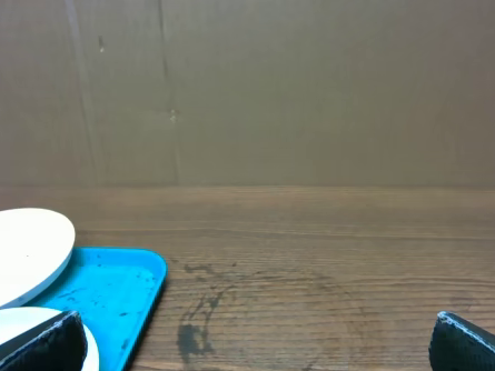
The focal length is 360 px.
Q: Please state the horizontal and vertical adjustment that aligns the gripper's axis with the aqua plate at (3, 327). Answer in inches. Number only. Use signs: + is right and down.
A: -8.8, 6.4
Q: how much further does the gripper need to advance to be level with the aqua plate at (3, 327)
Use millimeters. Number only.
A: 166
